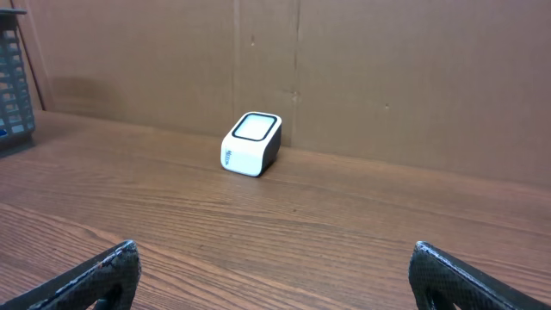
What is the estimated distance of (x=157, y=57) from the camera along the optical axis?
0.71 metres

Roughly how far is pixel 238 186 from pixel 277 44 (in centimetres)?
31.7

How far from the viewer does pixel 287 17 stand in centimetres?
57.1

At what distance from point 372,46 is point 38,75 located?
1007 mm

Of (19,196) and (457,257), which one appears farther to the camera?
(19,196)

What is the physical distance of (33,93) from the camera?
0.93m

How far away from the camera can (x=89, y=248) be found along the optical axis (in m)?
0.35

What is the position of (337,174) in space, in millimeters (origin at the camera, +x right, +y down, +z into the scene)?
(128, 41, 551)

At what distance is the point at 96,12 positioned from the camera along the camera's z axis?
2.378 feet

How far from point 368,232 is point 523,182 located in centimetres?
38.0

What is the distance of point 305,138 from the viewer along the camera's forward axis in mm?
653

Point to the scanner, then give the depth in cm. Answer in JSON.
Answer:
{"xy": [251, 143], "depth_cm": 52.2}

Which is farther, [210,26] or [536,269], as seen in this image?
[210,26]

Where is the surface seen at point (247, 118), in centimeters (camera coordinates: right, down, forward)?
(-5.3, -7.4, 58.5)

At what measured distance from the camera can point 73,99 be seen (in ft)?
2.85

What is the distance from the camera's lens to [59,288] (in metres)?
0.06

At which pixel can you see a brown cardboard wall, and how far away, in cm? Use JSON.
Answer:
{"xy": [387, 78], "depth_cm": 55.0}

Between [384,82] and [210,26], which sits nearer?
[384,82]

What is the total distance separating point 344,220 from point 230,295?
0.667 ft
